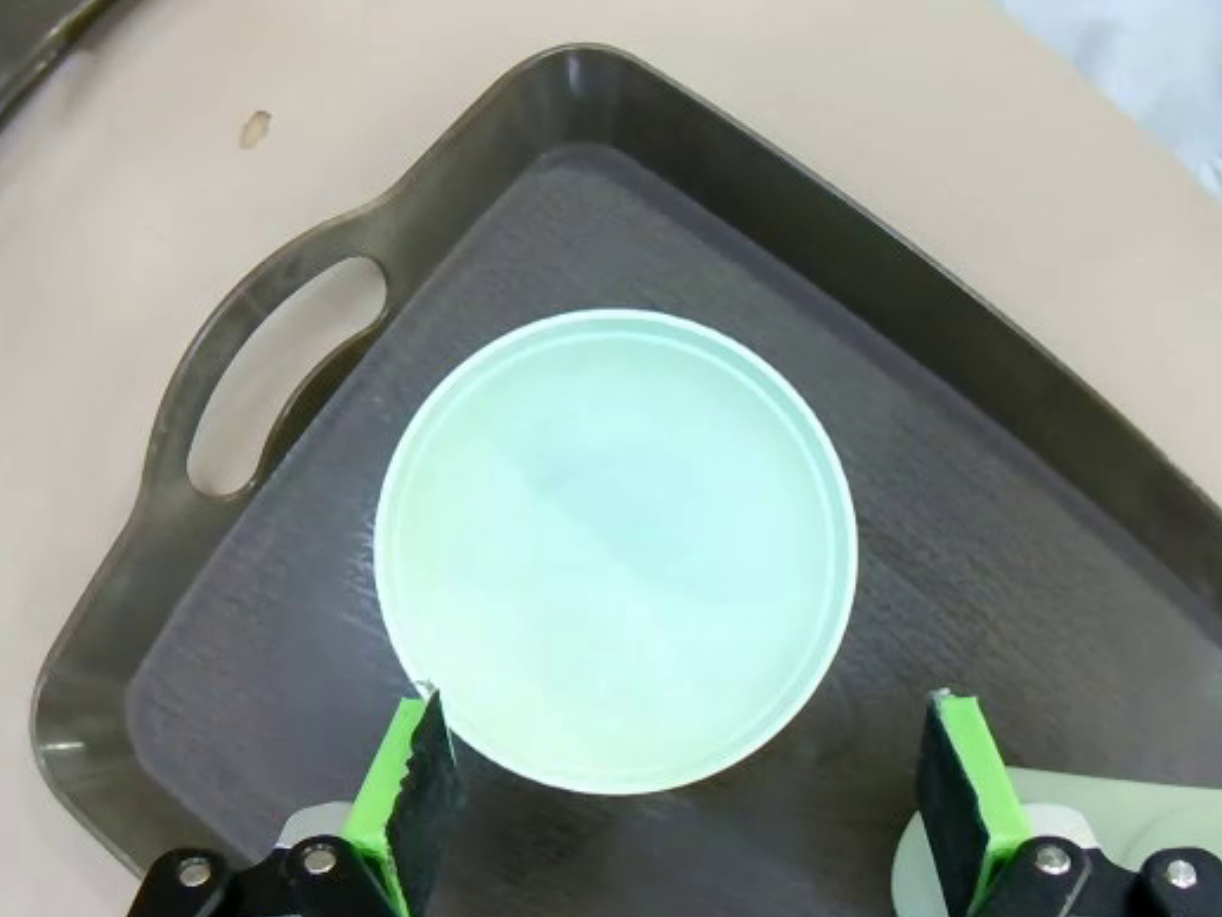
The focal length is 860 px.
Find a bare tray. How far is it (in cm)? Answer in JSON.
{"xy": [1045, 570], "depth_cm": 26.4}
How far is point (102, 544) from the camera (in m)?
0.229
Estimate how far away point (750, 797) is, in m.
0.240
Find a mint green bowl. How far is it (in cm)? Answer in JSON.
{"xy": [620, 532], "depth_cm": 21.9}
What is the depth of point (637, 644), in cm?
21.2
